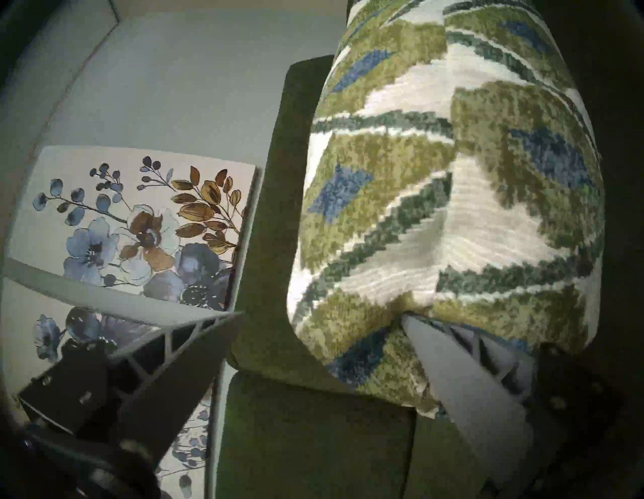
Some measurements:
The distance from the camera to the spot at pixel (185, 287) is 875 mm.
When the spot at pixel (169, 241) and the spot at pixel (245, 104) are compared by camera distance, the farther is the spot at pixel (245, 104).
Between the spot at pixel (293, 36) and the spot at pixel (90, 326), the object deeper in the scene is the spot at pixel (293, 36).
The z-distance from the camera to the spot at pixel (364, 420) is 453 mm.
